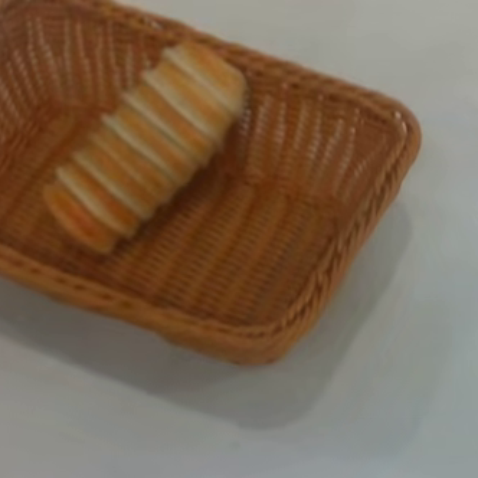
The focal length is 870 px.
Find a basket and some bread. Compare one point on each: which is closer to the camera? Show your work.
Basket: pixel (304, 290), depth ≈ 44.4 cm
Bread: pixel (144, 146), depth ≈ 52.4 cm
Compare the depths: 44.4 < 52.4
Answer: basket
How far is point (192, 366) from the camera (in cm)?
52.8
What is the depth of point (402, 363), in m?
0.53
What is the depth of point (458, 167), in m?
0.61
